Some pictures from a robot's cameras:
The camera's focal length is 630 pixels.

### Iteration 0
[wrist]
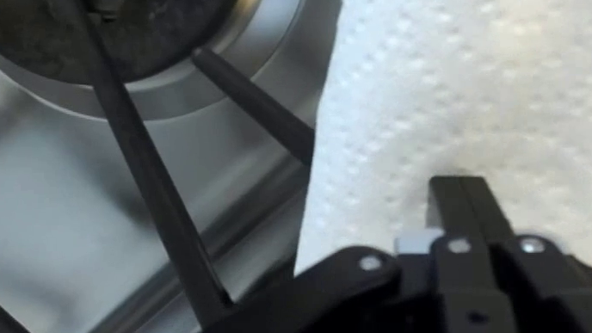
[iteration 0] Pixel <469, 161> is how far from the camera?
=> Approximately 16.2 cm

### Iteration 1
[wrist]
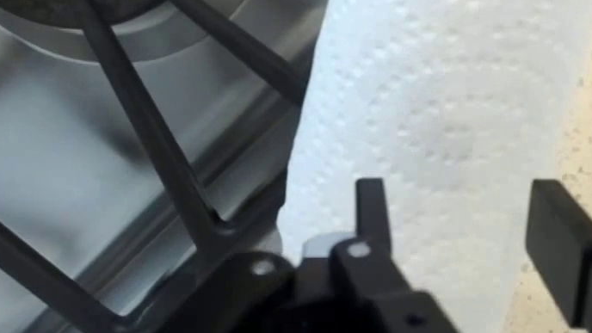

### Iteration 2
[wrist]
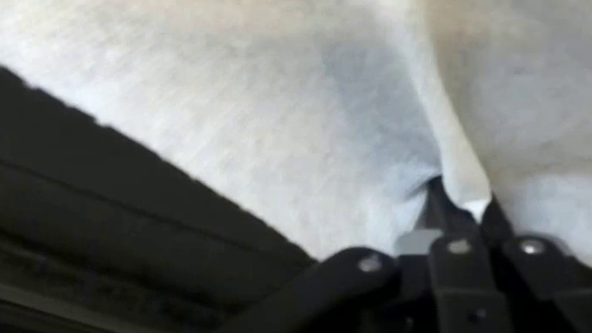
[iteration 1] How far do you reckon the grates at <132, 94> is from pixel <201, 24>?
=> Approximately 3.6 cm
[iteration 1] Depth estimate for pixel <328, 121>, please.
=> Approximately 19.5 cm
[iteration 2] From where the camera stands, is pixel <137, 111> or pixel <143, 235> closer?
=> Pixel <137, 111>
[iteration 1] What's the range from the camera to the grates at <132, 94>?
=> Approximately 22.5 cm
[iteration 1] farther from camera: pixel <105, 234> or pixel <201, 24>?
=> Pixel <105, 234>
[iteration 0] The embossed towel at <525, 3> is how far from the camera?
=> Approximately 14.6 cm
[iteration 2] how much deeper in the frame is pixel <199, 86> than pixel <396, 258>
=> Approximately 2.3 cm
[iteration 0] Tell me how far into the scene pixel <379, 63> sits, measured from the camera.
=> Approximately 16.0 cm
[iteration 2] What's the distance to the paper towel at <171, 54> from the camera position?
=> Approximately 14.6 cm
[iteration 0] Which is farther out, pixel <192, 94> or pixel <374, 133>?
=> Pixel <192, 94>
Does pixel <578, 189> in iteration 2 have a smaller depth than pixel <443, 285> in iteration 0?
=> No
